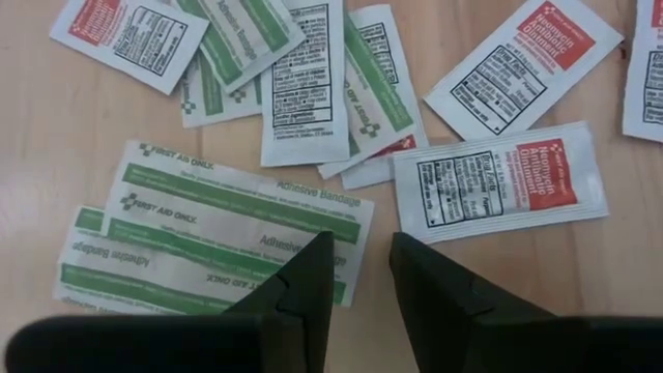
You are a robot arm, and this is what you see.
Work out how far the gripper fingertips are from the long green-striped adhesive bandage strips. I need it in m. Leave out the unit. 0.043
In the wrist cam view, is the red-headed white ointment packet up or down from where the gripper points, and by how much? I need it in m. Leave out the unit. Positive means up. 0.022
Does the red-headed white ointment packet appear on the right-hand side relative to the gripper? Yes.
